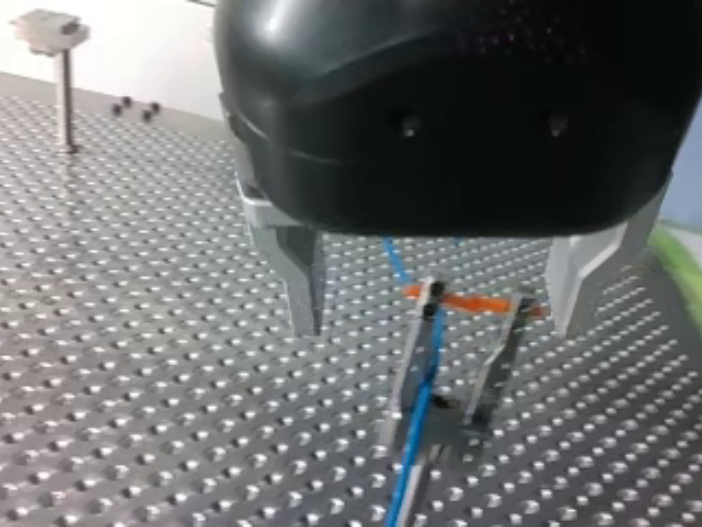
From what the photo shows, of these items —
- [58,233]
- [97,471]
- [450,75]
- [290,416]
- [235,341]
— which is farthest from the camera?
[58,233]

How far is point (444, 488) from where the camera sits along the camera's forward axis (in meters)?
0.33

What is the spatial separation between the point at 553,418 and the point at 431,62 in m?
0.36

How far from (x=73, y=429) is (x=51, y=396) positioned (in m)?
0.03

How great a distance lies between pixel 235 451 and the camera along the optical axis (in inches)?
13.07

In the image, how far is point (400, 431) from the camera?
19.4 cm

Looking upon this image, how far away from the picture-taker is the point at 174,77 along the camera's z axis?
0.78 meters

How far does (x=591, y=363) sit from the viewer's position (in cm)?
45.8

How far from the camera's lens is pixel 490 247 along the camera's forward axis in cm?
59.1

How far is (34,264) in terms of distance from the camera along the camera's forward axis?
44.1cm

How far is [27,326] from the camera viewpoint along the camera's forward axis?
388 mm

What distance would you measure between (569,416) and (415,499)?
22.1 centimetres

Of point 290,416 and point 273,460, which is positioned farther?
point 290,416

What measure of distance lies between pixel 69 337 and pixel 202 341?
0.07 metres

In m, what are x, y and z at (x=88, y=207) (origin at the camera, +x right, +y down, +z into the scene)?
(-0.197, -0.042, 0.520)

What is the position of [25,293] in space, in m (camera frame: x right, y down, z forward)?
(-0.195, 0.018, 0.414)

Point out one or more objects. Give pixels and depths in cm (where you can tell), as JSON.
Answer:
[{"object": "blue cable", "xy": [417, 413]}, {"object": "clip", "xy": [415, 352], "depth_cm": 18.5}]
